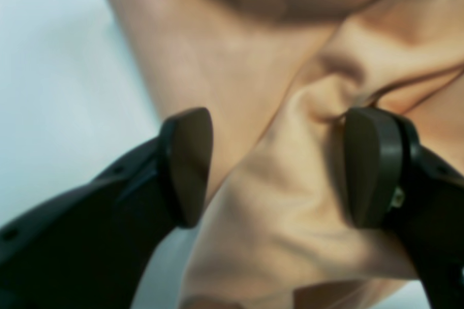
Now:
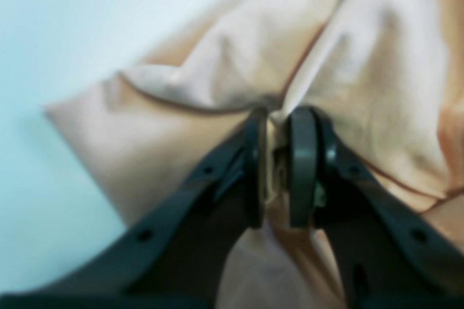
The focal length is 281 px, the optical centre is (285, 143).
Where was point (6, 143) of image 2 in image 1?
[22, 2]
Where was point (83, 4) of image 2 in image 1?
out of view
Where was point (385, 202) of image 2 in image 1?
on the gripper
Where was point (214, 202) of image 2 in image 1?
on the gripper
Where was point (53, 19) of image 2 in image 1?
out of view
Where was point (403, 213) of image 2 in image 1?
on the gripper
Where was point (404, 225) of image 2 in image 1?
on the gripper
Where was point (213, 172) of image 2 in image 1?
on the gripper
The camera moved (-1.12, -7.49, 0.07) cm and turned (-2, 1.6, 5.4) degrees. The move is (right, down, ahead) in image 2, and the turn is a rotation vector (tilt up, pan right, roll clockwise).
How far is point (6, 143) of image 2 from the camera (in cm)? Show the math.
In image 1: (22, 2)
Lens distortion: too large to triangulate
Estimated depth: about 15.7 cm
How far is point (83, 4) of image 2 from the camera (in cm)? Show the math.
In image 1: out of view, so can't triangulate
Estimated depth: about 14.1 cm
